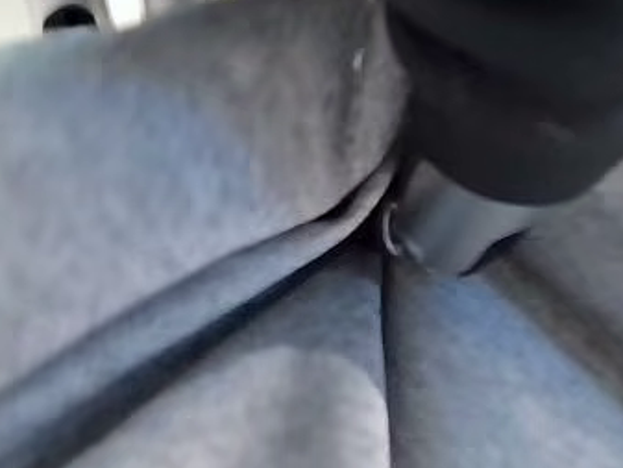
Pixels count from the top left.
Depth estimate for the spot at pixel column 37, row 145, please.
1) 7.3 cm
2) 11.6 cm
Answer: 1) 7.3 cm
Need depth of the spot at pixel column 555, row 370 from the camera.
1) 9.5 cm
2) 16.9 cm
Answer: 1) 9.5 cm
Which is closest to the camera between the spot at pixel column 300, row 343 and the spot at pixel column 518, row 34?
1) the spot at pixel column 518, row 34
2) the spot at pixel column 300, row 343
Answer: 1) the spot at pixel column 518, row 34
